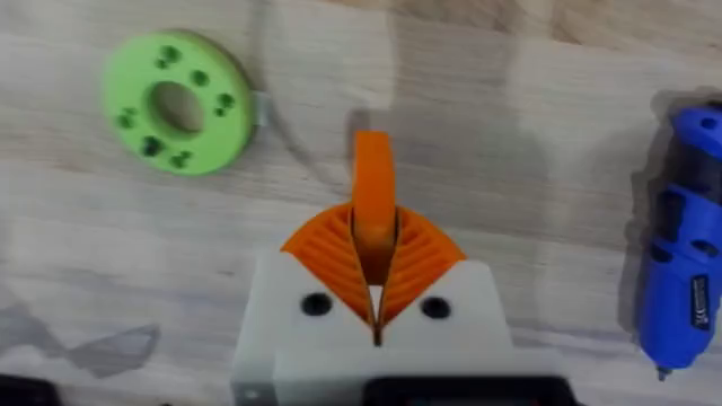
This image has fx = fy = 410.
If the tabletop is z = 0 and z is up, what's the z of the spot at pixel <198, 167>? 20mm
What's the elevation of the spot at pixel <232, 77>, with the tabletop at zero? 18mm
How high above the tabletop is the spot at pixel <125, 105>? 21mm
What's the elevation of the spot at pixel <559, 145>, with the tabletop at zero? 0mm
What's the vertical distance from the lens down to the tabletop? 266mm
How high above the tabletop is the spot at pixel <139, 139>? 20mm
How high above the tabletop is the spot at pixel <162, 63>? 19mm
